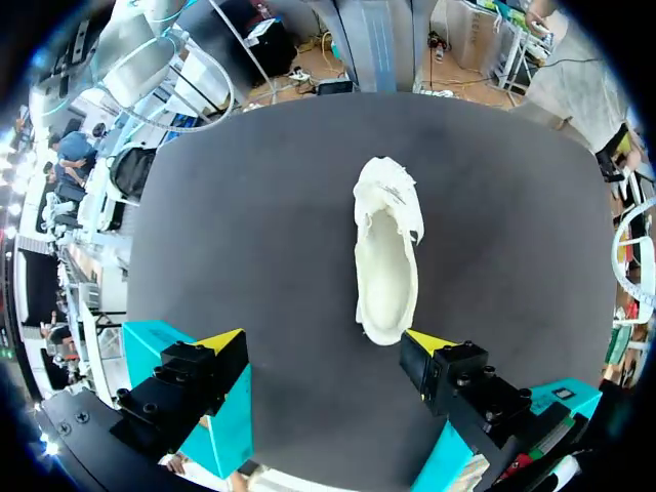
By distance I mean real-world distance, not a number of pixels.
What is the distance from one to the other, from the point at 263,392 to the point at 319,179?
1.476 feet

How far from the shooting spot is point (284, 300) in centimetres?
38.8

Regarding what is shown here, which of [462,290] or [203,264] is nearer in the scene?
[462,290]

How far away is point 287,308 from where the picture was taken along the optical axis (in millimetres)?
384

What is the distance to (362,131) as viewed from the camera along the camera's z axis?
40.0 centimetres

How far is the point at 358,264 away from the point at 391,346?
17.1 centimetres

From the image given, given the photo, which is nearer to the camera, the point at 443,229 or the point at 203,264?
the point at 443,229

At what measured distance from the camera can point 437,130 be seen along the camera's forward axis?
1.171ft

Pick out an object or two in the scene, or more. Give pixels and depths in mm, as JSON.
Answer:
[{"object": "white shoe", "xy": [388, 257], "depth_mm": 270}]

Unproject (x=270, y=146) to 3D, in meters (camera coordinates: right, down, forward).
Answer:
(-0.131, -0.247, 0.455)

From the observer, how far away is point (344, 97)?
42.6cm

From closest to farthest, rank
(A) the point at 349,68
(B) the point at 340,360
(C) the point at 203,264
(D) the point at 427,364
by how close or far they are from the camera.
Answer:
(D) the point at 427,364 < (B) the point at 340,360 < (C) the point at 203,264 < (A) the point at 349,68

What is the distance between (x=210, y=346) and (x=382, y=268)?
0.231 m

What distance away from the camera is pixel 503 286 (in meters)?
0.284

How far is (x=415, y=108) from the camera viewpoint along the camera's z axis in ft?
1.235

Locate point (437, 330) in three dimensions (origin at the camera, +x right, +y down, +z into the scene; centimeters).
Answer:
(18.5, 13.2, 30.9)

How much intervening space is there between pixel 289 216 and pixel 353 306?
0.673 feet

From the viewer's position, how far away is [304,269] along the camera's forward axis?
387 millimetres
